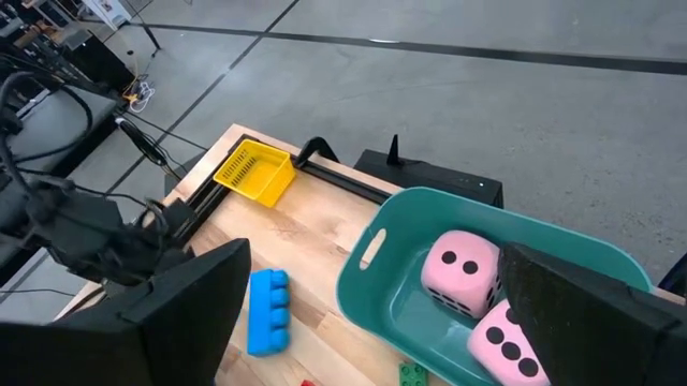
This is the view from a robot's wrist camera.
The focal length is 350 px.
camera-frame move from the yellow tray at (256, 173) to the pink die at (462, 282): 32.9 cm to the right, 14.8 cm down and 37.1 cm back
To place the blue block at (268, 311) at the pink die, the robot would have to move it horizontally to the right in the image.
